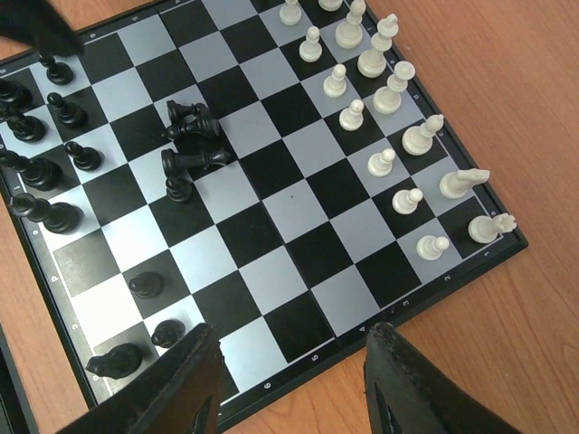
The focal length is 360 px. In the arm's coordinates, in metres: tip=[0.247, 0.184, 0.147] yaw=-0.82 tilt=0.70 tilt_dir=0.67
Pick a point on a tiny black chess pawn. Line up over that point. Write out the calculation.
Tiny black chess pawn: at (59, 72)
Spot straight below the gripper: (280, 321)
Gap right in the image ~ -0.150 m
Gap up in the image ~ 0.155 m
Image right, in the arm's axes = (cos(yaw), sin(yaw)) = (cos(-0.82), sin(-0.82)) = (0.682, -0.731)
Image up, in the arm's axes = (-sin(yaw), cos(yaw)) = (0.731, 0.682)
Move = gap right * image right + gap up * image up = -0.150 * (0.682, -0.731) + 0.155 * (0.731, 0.682) = (0.011, 0.215) m
Target = tip + move = (0.247, 0.184) + (0.011, 0.215) = (0.258, 0.399) m
Distance to move = sqrt(0.011**2 + 0.215**2) = 0.215 m
Lined up before the move (within 0.02 m)? 0.215 >= 0.02, so no
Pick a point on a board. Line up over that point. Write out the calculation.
Board: at (288, 252)
Spot straight below the gripper: (280, 321)
Gap right in the image ~ 0.004 m
Gap up in the image ~ 0.041 m
Image right, in the arm's axes = (cos(yaw), sin(yaw)) = (cos(-0.82), sin(-0.82)) = (0.682, -0.731)
Image up, in the arm's axes = (-sin(yaw), cos(yaw)) = (0.731, 0.682)
Move = gap right * image right + gap up * image up = 0.004 * (0.682, -0.731) + 0.041 * (0.731, 0.682) = (0.033, 0.025) m
Target = tip + move = (0.247, 0.184) + (0.033, 0.025) = (0.280, 0.209) m
Distance to move = sqrt(0.033**2 + 0.025**2) = 0.041 m
Lined up before the move (within 0.02 m)? 0.041 >= 0.02, so no
